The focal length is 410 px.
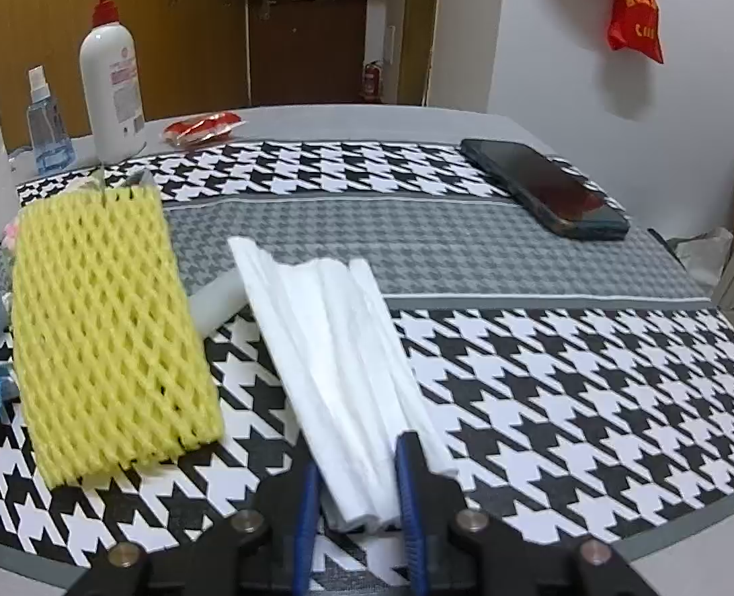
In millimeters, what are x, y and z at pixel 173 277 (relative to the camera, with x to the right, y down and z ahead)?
(-72, -9, 142)

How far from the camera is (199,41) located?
1958mm

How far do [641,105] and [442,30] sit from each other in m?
0.930

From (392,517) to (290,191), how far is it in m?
0.231

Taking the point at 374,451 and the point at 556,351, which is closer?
the point at 374,451

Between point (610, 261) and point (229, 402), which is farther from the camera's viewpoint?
point (610, 261)

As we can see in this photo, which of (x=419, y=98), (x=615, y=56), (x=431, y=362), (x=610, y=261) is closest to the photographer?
(x=431, y=362)

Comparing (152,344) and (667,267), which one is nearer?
(152,344)

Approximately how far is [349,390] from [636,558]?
0.377 feet

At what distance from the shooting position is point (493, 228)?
254mm

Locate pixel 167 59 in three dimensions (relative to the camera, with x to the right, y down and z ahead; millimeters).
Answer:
(-929, -1165, 1559)

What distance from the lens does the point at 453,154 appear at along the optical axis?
364 millimetres

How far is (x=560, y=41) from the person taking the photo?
103.7 cm

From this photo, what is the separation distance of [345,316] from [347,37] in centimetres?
388.2

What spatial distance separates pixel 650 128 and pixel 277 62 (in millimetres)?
3185

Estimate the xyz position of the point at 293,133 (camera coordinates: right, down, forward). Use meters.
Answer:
(-0.073, -0.169, 0.391)

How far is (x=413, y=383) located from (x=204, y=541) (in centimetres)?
8.9

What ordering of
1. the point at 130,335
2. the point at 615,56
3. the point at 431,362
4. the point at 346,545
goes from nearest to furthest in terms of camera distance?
the point at 346,545 < the point at 130,335 < the point at 431,362 < the point at 615,56

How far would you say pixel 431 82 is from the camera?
1830 millimetres

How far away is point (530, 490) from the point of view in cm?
11.8

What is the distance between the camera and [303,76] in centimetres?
340.5

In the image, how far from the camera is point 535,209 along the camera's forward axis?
0.267 m

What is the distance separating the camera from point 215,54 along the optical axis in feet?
7.565
